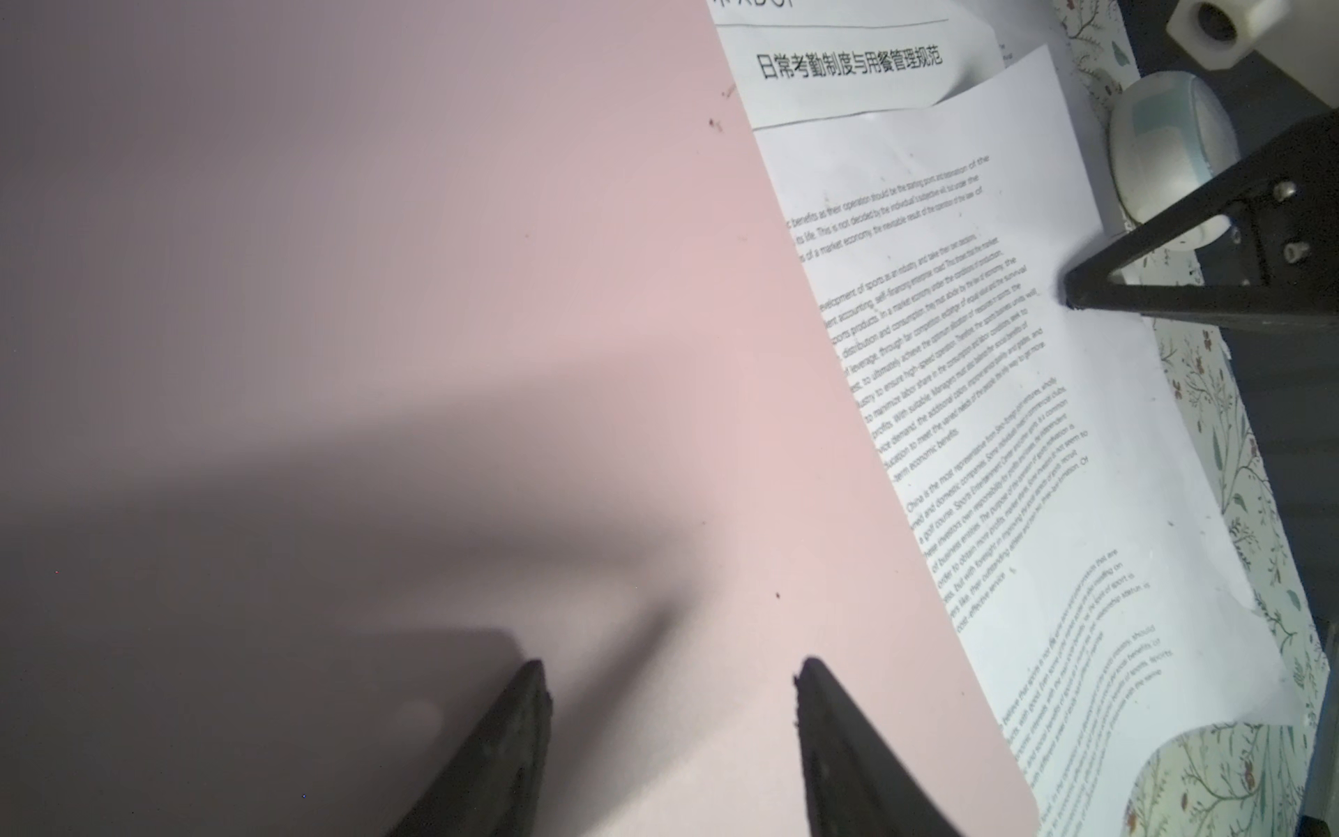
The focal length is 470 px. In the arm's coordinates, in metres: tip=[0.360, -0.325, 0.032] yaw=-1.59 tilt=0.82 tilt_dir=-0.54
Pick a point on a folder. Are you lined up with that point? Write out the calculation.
Folder: at (435, 290)
Spot straight below the gripper: (640, 674)
Gap right in the image ≈ -0.047 m
Gap up in the image ≈ 0.073 m
Image right, in the arm's axes = (cos(yaw), sin(yaw)) = (cos(-1.59), sin(-1.59)) = (-0.019, -1.000)
Image up, in the arm's axes = (-sin(yaw), cos(yaw)) = (1.000, -0.019)
Move = gap right · image right + gap up · image up = -0.047 · (-0.019, -1.000) + 0.073 · (1.000, -0.019) = (0.074, 0.046) m
New position = tip + move = (0.360, -0.325) + (0.074, 0.046) = (0.434, -0.279) m
Length of the move = √(0.074² + 0.046²) = 0.087 m
Lined up (within 0.02 m)? 0.087 ≥ 0.02, so no
